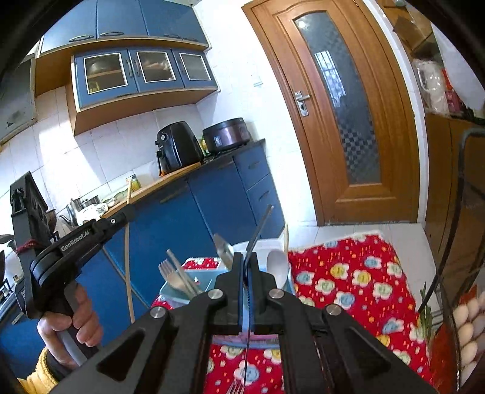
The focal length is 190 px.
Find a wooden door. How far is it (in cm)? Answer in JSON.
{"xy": [342, 106], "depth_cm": 93.7}
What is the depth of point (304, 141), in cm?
119.6
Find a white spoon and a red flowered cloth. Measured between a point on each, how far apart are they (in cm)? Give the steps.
White spoon: pixel (277, 267), depth ≈ 21.2 cm
Red flowered cloth: pixel (358, 282), depth ≈ 28.3 cm
Gap in the image plane ≈ 18.7 cm
Depth gap = 28.3 - 21.2 = 7.1 cm
Distance = √(gap in the image plane² + depth gap²) = √(18.7² + 7.1²) = 20.0 cm
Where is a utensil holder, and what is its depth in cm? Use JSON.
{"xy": [182, 291], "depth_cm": 27.1}
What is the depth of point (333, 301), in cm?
27.7
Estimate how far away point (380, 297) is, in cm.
22.7
